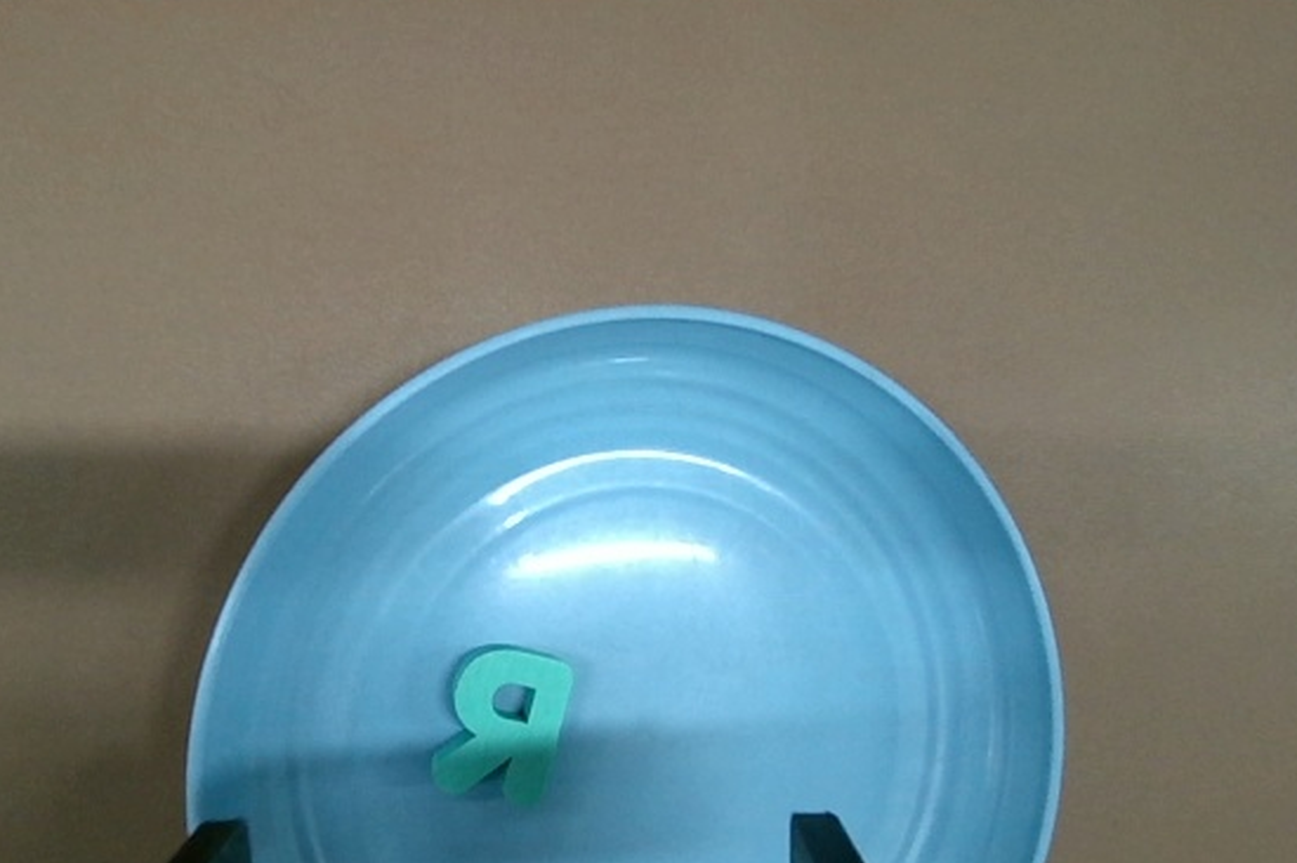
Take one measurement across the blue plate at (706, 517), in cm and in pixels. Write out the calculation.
Real size ≈ 19.0 cm
Opposite edges: (201, 682), (1057, 682)
Size in pixels = 1057 - 201 = 856 px
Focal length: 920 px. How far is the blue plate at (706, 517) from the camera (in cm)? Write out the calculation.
Distance = focal length * real size / size in pixels = 920 * 19.0 / 856 = 20.4 cm
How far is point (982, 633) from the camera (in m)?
0.223
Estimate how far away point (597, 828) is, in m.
0.214
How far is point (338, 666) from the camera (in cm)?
19.7
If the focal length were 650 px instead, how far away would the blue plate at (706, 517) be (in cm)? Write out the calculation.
Distance = focal length * real size / size in pixels = 650 * 19.0 / 856 = 14.4 cm
